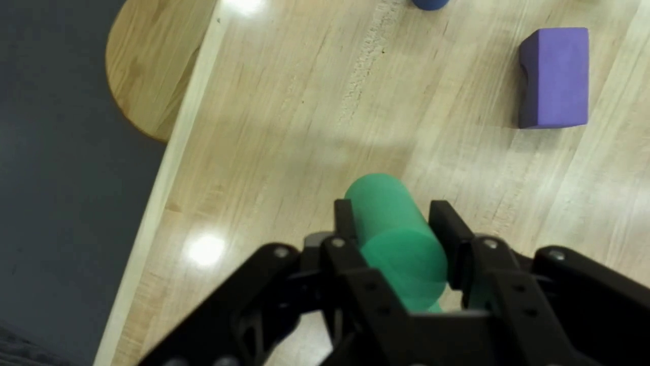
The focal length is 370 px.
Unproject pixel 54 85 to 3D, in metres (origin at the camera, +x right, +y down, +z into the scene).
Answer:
(-1.098, -0.396, 1.511)

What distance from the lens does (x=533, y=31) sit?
1.098 feet

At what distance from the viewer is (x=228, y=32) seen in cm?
37.3

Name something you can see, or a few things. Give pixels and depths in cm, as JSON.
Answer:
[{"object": "purple block", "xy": [561, 79], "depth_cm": 29.5}]

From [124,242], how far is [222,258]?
133.0cm

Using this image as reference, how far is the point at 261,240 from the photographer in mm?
376

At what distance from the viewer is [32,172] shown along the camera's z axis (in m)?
1.540

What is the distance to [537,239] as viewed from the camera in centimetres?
33.9

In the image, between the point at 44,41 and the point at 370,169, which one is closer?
the point at 370,169

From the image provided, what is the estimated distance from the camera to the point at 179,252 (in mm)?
388

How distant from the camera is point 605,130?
329mm

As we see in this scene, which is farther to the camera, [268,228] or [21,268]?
[21,268]

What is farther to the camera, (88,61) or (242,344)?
(88,61)

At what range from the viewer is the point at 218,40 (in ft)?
1.230

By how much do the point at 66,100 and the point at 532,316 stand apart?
1.832 m

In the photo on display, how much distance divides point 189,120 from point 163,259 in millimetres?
147

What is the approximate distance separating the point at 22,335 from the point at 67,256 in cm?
40.1

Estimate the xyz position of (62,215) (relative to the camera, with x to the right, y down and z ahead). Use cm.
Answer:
(-107.9, 13.1, 152.8)
